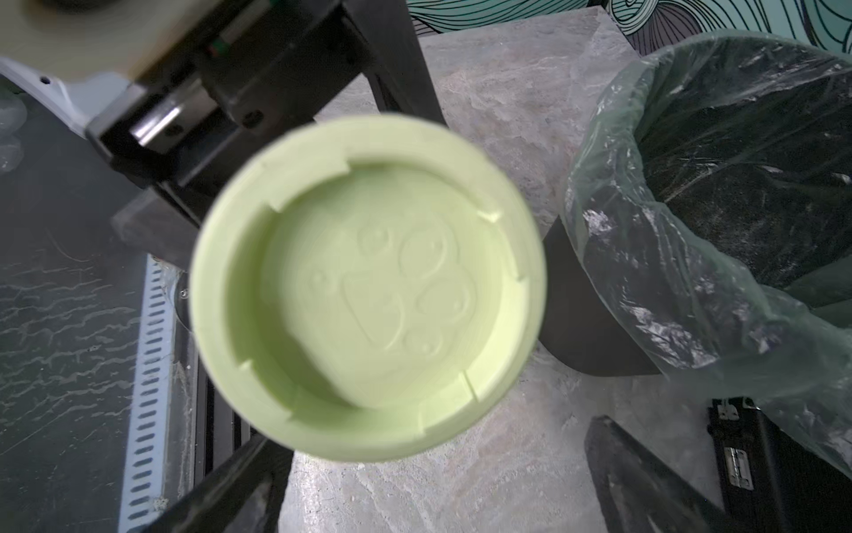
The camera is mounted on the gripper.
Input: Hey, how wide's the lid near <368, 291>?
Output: About 0.076 m.
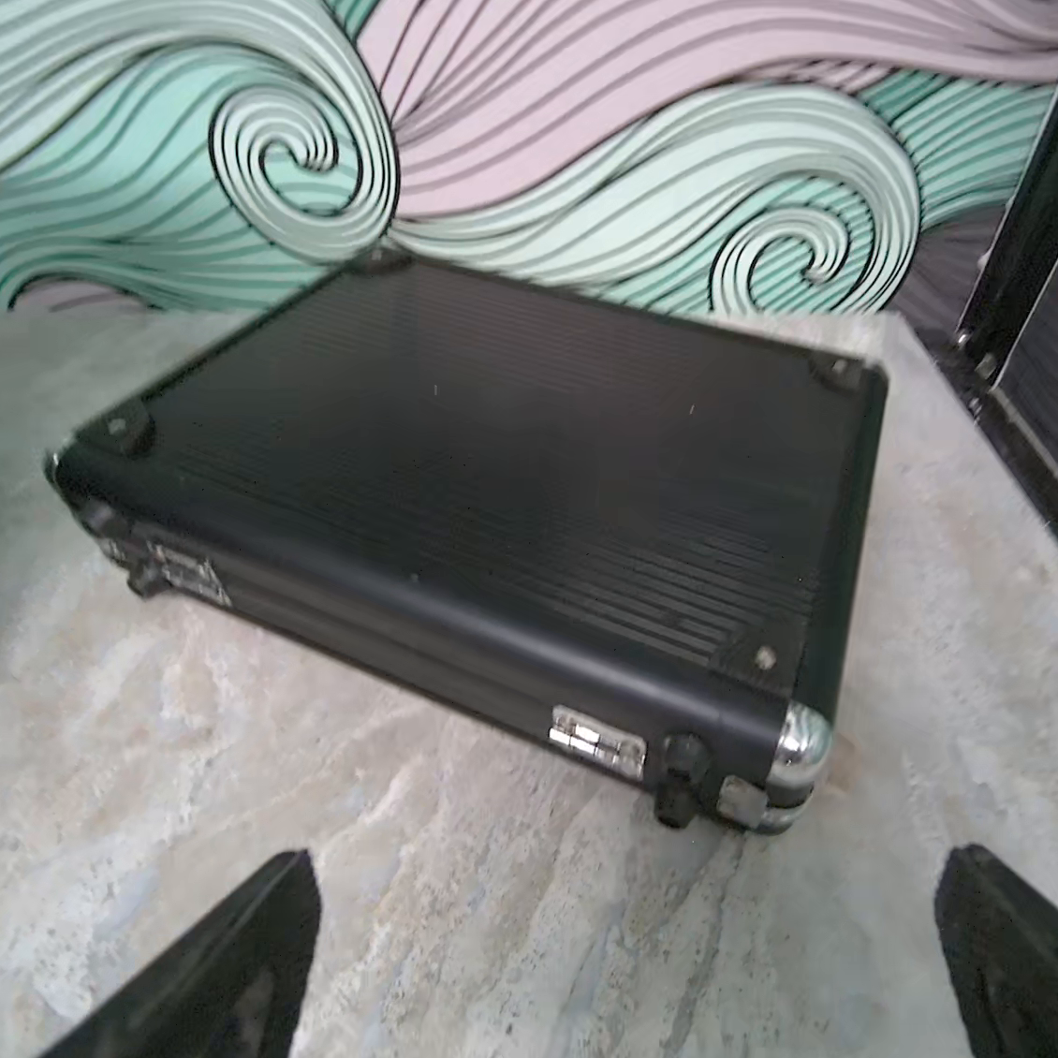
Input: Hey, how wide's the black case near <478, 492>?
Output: About 0.293 m.
